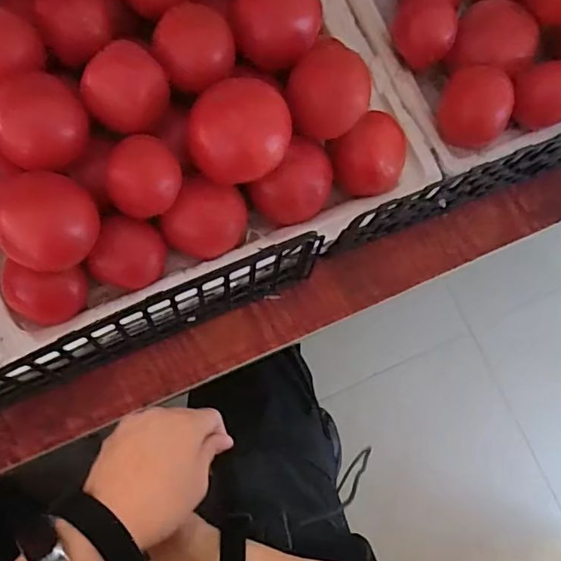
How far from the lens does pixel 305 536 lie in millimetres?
488

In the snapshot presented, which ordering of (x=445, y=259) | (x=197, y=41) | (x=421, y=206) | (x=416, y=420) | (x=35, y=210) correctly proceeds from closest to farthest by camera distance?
(x=35, y=210) < (x=197, y=41) < (x=421, y=206) < (x=445, y=259) < (x=416, y=420)

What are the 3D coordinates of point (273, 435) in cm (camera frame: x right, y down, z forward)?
(-0.9, 17.8, 57.7)

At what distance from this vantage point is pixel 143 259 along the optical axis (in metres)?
0.47

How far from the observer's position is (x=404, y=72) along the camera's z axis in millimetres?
549

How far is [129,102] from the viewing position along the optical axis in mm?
440

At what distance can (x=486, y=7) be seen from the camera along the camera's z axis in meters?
0.55

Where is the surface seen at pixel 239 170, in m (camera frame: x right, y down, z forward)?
(-0.035, -0.088, 0.444)

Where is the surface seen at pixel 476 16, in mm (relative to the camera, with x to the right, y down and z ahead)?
(187, -249, 555)

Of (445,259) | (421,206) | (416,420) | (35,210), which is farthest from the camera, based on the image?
(416,420)

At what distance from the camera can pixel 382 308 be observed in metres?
1.24

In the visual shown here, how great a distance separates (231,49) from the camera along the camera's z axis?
1.528ft

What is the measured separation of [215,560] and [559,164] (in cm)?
53.3

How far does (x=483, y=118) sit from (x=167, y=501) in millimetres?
428

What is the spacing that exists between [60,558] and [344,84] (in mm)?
405

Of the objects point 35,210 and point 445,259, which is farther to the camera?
point 445,259

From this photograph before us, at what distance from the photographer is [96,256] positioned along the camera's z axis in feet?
1.48

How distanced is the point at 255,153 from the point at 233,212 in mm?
61

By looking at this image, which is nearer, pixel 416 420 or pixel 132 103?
pixel 132 103

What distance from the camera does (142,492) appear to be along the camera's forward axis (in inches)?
12.98

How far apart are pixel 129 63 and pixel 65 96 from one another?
5.9 centimetres

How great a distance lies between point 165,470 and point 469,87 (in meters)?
0.42
